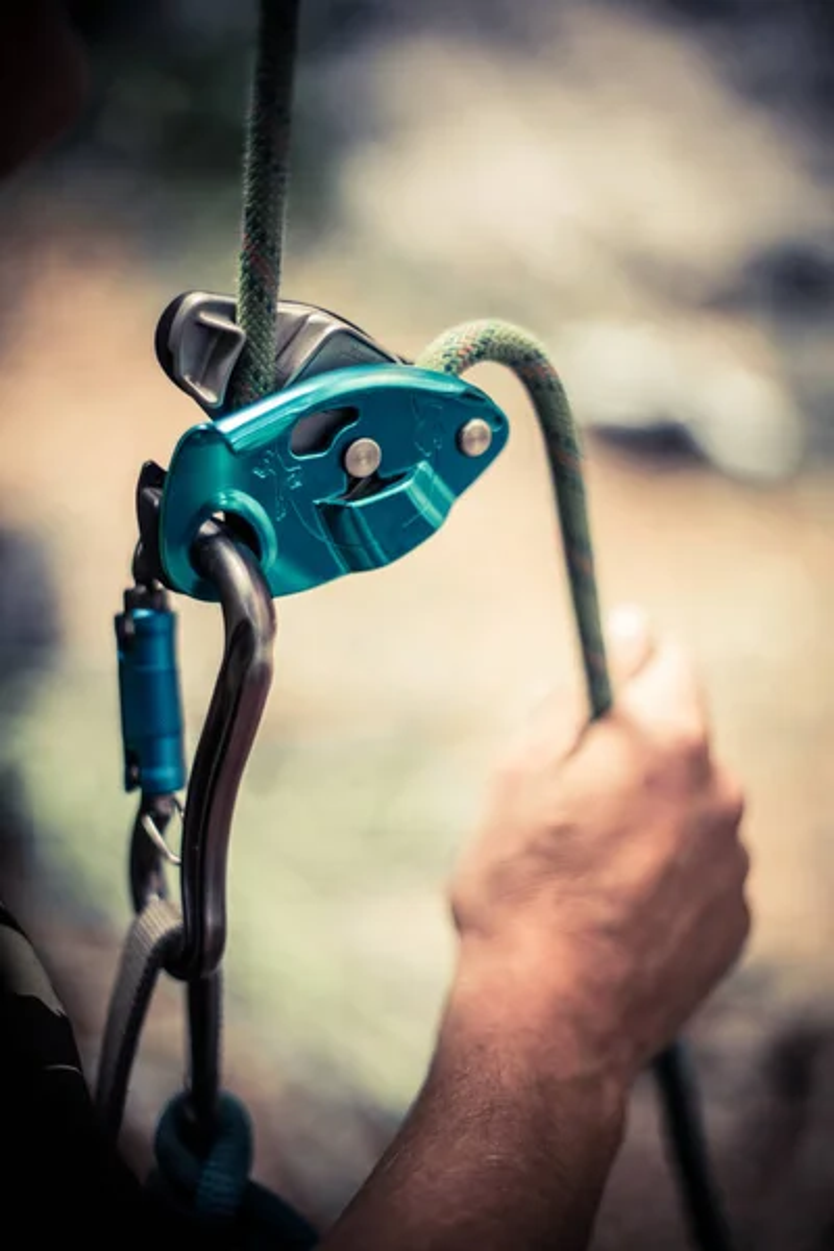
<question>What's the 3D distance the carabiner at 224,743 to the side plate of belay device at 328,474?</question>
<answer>About 7.0 cm</answer>
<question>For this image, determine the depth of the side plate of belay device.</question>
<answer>About 44.2 cm</answer>
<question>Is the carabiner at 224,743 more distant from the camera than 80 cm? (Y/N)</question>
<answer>N</answer>
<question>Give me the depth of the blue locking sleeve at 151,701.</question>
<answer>About 48.2 cm</answer>
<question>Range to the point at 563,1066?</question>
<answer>About 51.2 cm</answer>
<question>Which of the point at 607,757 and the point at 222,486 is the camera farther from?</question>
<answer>The point at 607,757</answer>
